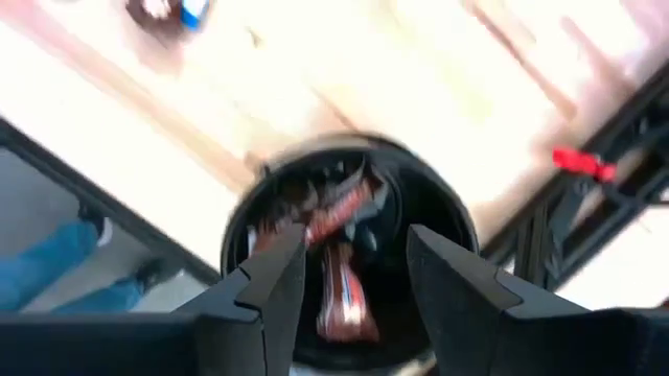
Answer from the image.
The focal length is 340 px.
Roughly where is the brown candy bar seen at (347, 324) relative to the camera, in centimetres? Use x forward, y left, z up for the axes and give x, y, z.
(23.2, -1.0, -9.5)

